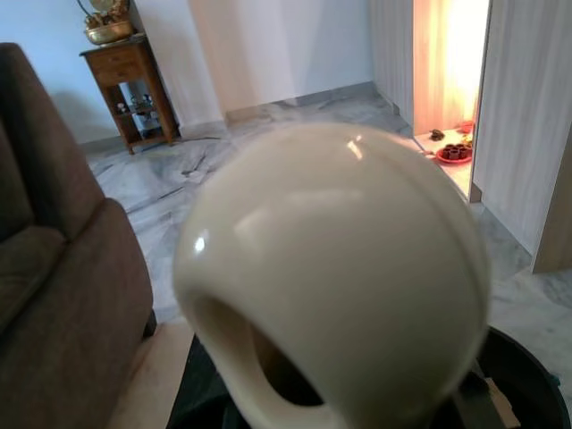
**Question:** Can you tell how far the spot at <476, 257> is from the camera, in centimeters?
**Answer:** Approximately 6.3 cm.

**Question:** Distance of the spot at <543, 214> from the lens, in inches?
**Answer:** Around 35.8 in.

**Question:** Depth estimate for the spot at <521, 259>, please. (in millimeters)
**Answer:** The spot at <521, 259> sits about 1058 mm away.

